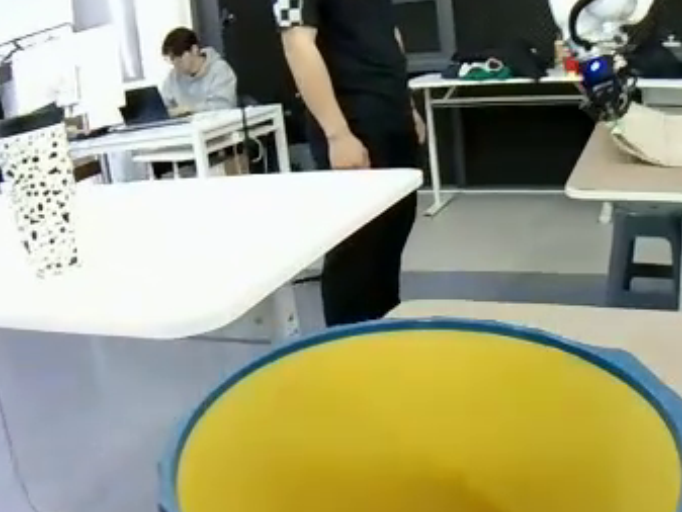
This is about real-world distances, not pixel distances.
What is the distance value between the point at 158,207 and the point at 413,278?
211.6 cm

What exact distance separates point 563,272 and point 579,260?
166mm

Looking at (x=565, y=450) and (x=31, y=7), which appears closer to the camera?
(x=565, y=450)

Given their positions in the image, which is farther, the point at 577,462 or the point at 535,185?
the point at 535,185

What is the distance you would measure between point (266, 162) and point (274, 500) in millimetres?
3976

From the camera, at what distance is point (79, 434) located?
213.2 centimetres

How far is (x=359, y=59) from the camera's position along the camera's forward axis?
1.876m

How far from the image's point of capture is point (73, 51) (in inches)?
140.60

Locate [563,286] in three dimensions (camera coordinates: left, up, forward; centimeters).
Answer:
(-87.6, -11.2, 279.7)

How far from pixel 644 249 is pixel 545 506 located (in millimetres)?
2717

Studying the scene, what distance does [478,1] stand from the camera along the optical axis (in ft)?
13.568

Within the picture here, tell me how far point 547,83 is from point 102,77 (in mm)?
2310

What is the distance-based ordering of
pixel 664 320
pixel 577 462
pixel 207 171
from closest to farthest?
1. pixel 577 462
2. pixel 664 320
3. pixel 207 171

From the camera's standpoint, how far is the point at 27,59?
3.691m

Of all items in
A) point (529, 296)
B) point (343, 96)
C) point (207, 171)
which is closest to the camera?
point (343, 96)

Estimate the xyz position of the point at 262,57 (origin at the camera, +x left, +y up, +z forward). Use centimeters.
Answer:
(55.5, 135.5, 487.6)

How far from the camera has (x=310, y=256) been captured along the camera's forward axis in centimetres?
76.5

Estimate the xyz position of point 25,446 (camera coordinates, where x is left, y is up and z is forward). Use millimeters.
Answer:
(1004, -566, 2100)

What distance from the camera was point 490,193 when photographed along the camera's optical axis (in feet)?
14.080

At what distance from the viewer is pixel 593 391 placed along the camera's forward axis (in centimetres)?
11.6

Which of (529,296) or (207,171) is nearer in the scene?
(529,296)

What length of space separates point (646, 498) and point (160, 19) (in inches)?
215.49

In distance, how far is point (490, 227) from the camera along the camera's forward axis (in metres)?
3.659
